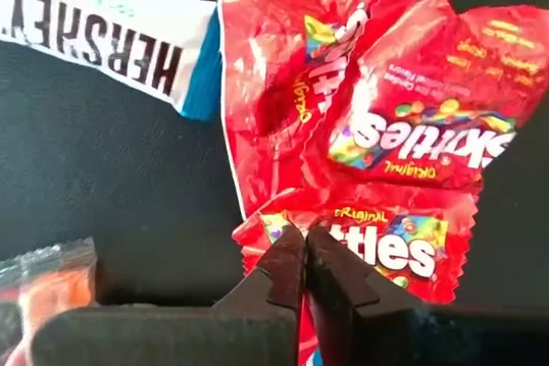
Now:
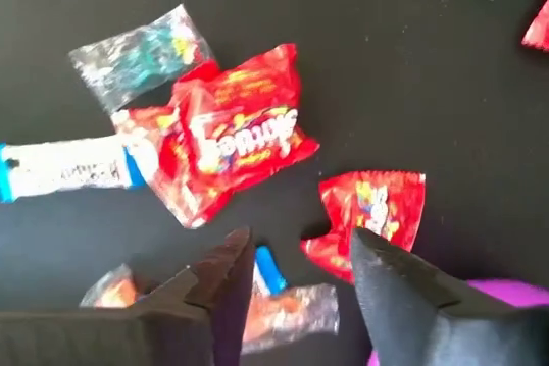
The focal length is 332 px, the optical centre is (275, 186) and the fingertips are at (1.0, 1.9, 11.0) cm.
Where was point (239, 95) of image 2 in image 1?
[484, 70]
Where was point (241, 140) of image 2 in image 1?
[416, 137]
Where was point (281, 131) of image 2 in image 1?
[474, 152]
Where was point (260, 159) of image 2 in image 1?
[418, 176]
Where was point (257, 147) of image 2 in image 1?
[427, 157]
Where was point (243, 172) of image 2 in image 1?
[374, 181]
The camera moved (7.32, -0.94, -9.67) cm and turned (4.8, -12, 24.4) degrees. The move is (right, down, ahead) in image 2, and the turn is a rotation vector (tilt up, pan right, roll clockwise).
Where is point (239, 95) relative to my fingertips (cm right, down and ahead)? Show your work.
In image 1: (484, 70)
Lens distortion: small
With the camera's turn undone = (484, 70) rotated by (-4.8, 12, -24.4) degrees = (510, -14)
Shift in x = 510 - 239 = 271 px
Pixels from centre = 510 - 275 = 235 px
Depth = (focal length * move right - pixels from centre * move ahead) / shift = (332 * 7.32 - 235 * (-9.67)) / 271 = (2430.24 - (-2272.45)) / 271 = 4702.69 / 271 = 17.4 cm
Right of the camera = (x - centre x) * depth / focal length = (239 - 275) * 17.4 / 332 = -1.9 cm
Down from the camera = (y - centre y) * depth / focal length = (95 - 186) * 17.4 / 332 = -4.8 cm
Offset = (right, down, depth) - fingertips = (-1.9, -4.8, 17.4) - (1.0, 1.9, 11.0) = (-2.9, -6.7, 6.4) cm
Would closing now pinch that exact spot? no
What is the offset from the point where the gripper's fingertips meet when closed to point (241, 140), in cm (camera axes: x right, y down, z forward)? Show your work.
In image 1: (416, 137)
Lens distortion: small
With the camera's turn undone = (416, 137) rotated by (-4.8, 12, -24.4) degrees = (470, 86)
Shift in x = 470 - 241 = 229 px
Pixels from centre = 470 - 275 = 195 px
Depth = (focal length * move right - pixels from centre * move ahead) / shift = (332 * 7.32 - 195 * (-9.67)) / 229 = (2430.24 - (-1885.65)) / 229 = 4315.89 / 229 = 18.8 cm
Right of the camera = (x - centre x) * depth / focal length = (241 - 275) * 18.8 / 332 = -1.9 cm
Down from the camera = (y - centre y) * depth / focal length = (140 - 186) * 18.8 / 332 = -2.6 cm
Offset = (right, down, depth) - fingertips = (-1.9, -2.6, 18.8) - (1.0, 1.9, 11.0) = (-2.9, -4.5, 7.8) cm
Would closing now pinch that exact spot? no
